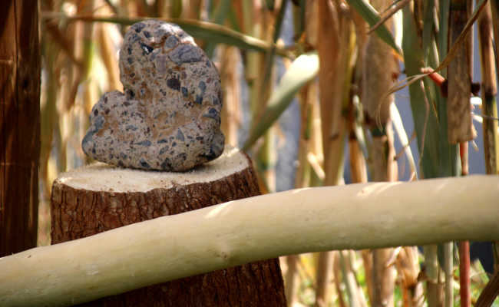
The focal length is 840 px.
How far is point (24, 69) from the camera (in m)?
0.869
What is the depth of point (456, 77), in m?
0.748
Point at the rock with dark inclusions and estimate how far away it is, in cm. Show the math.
Pixel: (158, 104)
Endpoints: (140, 167), (181, 29)
Apparent size = √((181 - 140)² + (167 - 29)²) = 144 px
Physical size ≈ 14.6 cm
Distance = focal length · physical size / apparent size = 840 · 14.6 / 144 = 85.2 cm
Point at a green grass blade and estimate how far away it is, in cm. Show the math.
Pixel: (192, 29)
Endpoints: (44, 13), (291, 54)
Apparent size = √((291 - 44)² + (54 - 13)²) = 250 px
Physical size ≈ 28.8 cm
Distance = focal length · physical size / apparent size = 840 · 28.8 / 250 = 96.8 cm
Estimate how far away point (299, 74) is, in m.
0.945
